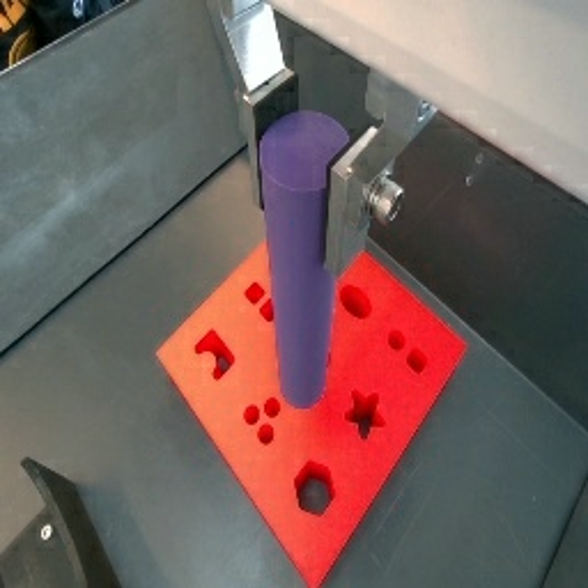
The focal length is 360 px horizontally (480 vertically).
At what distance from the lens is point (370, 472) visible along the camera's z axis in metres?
0.31

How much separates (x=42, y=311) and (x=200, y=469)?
0.879 ft

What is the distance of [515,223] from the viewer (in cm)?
34.2

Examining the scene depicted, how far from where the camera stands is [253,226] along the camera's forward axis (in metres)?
0.51

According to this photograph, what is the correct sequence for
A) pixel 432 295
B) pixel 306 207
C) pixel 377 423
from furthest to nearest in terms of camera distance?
pixel 432 295 > pixel 377 423 > pixel 306 207

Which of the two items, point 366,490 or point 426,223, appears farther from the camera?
point 426,223

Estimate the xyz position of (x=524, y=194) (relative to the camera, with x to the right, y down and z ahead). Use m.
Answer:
(0.218, -0.069, 0.326)

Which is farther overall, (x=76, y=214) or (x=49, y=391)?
(x=76, y=214)

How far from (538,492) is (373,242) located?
27.4 centimetres

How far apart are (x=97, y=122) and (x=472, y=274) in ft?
1.63

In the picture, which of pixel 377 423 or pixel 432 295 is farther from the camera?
pixel 432 295

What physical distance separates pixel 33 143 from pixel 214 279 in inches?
10.29

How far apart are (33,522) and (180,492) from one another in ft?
0.48

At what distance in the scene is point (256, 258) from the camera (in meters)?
0.42

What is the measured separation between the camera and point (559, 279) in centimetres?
33.2

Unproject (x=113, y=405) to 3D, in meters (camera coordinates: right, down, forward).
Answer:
(-0.197, 0.095, 0.404)

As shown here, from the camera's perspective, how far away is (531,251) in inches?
13.42

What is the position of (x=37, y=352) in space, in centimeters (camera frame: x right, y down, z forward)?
(-30.7, 5.4, 43.7)

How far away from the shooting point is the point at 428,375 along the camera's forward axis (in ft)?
1.15

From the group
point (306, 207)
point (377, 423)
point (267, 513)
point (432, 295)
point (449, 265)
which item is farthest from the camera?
point (432, 295)

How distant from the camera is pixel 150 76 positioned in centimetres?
51.2

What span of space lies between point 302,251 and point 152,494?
0.31 m

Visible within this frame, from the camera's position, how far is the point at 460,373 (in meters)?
0.40
